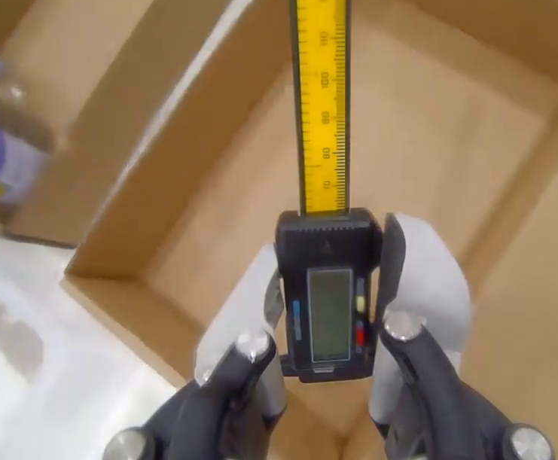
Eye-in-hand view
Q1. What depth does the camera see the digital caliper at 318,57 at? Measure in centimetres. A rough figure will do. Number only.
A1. 10

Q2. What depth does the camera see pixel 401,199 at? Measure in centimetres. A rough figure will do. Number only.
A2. 26

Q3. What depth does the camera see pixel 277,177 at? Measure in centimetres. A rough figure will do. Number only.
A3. 29

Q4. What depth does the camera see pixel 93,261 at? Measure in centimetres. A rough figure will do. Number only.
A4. 26

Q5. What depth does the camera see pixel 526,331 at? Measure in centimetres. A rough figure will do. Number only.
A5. 17

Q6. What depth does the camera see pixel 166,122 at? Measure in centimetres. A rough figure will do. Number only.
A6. 25

